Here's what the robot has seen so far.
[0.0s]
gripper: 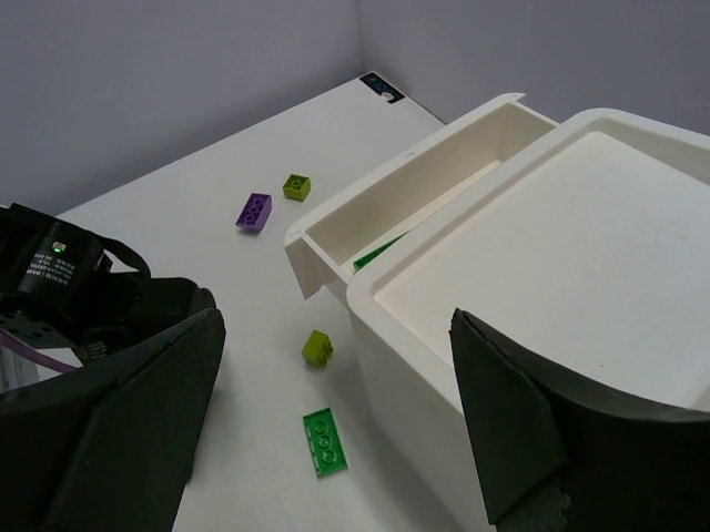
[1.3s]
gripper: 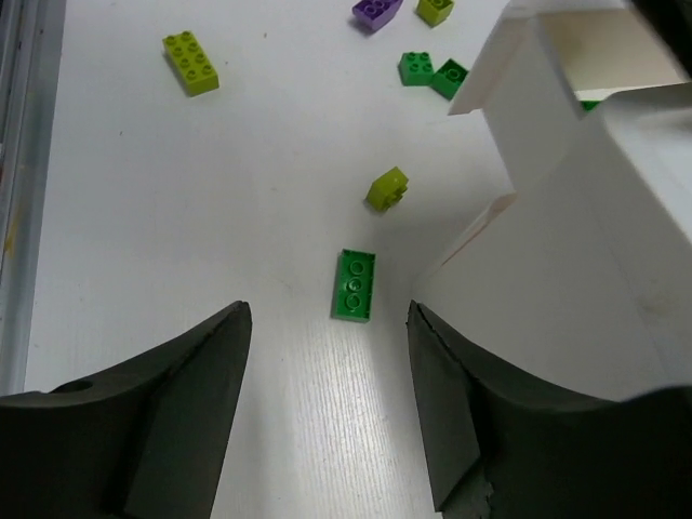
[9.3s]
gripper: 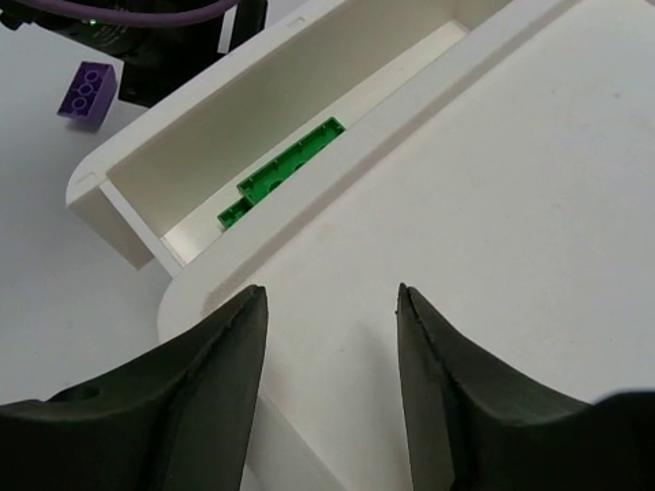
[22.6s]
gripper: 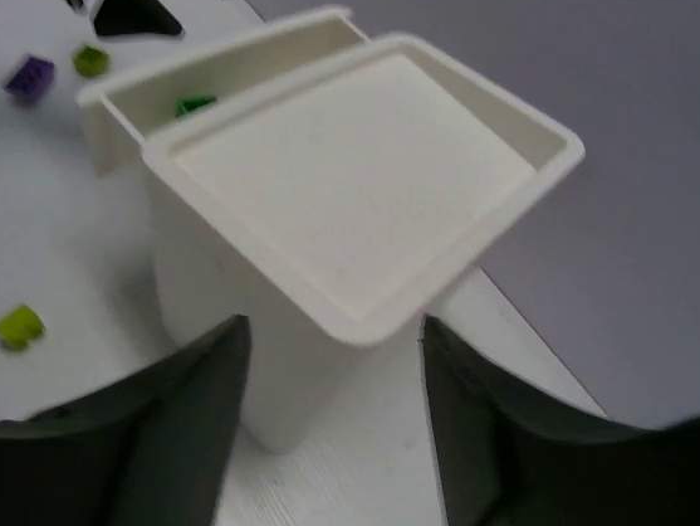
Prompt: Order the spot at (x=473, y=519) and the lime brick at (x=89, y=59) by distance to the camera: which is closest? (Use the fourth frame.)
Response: The spot at (x=473, y=519).

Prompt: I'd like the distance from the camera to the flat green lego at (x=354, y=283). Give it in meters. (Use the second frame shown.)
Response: 0.388m.

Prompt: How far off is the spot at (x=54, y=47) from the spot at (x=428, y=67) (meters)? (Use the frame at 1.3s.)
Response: 0.398m.

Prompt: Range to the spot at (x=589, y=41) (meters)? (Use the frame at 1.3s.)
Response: 0.256m.

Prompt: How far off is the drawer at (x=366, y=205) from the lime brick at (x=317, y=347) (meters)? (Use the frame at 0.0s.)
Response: 0.197m.

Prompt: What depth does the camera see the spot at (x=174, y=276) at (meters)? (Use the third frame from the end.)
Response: 0.369m.

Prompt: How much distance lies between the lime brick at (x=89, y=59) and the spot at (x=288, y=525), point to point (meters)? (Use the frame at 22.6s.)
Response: 0.600m.

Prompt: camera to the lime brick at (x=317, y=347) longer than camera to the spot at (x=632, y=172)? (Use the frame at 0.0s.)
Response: Yes.

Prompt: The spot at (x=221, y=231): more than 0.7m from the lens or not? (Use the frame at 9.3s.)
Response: No.

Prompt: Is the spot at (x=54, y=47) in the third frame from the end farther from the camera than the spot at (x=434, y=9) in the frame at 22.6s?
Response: No.

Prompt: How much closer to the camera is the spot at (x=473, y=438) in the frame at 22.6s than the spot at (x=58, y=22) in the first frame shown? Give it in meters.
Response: 0.493m.

